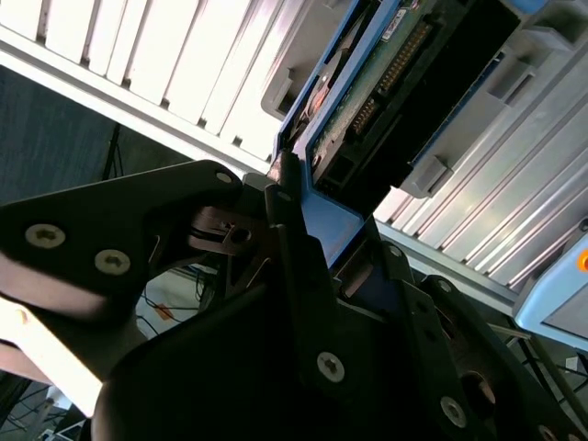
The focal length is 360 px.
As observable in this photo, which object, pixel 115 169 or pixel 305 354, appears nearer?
pixel 305 354

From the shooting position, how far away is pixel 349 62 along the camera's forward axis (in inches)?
5.97

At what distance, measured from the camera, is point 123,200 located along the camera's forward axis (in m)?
0.083

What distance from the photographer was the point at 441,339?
8.6 cm

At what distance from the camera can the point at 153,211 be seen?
0.086 meters

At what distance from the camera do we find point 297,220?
107 mm

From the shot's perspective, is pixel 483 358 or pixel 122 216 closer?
pixel 122 216

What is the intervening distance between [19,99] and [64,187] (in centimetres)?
32.7

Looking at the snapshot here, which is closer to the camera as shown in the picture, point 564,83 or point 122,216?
point 122,216

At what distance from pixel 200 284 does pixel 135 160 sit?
1.664 feet

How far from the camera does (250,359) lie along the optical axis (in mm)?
67

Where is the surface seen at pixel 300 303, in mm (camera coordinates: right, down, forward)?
(2, 18, 75)

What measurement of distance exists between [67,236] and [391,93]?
9.8 centimetres

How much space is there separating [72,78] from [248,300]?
374 mm

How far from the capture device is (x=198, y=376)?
0.060m

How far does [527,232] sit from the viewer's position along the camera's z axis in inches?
17.08

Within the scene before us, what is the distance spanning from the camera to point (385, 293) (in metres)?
0.105

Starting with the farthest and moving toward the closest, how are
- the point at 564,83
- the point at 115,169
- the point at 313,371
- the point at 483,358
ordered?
the point at 115,169
the point at 564,83
the point at 483,358
the point at 313,371

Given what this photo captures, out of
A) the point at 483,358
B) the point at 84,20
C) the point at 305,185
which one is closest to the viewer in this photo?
the point at 483,358

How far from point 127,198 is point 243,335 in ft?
0.139

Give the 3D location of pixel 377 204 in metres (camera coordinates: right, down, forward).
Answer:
(0.031, -0.005, 0.134)

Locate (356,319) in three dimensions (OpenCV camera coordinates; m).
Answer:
(0.015, 0.025, 0.089)
